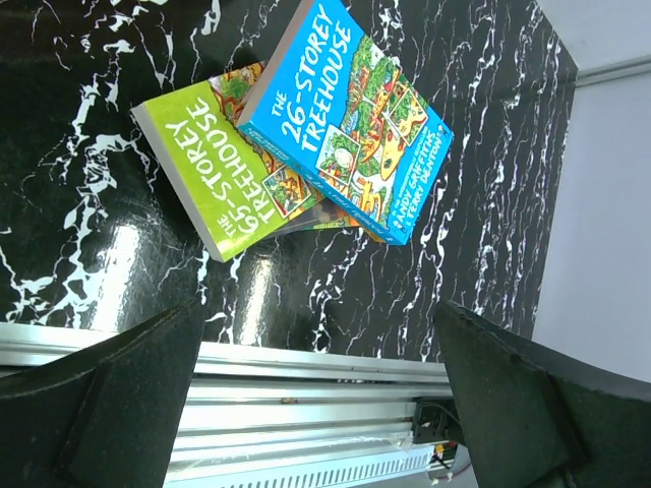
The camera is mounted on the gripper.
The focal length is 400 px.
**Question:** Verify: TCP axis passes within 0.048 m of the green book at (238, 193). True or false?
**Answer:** False

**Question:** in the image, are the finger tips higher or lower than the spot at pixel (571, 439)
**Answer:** Higher.

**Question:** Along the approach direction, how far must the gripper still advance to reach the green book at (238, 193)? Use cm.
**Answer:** About 15.8 cm.

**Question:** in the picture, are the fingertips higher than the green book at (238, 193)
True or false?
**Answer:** False.

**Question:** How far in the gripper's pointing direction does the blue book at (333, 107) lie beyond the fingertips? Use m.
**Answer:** About 0.210 m.

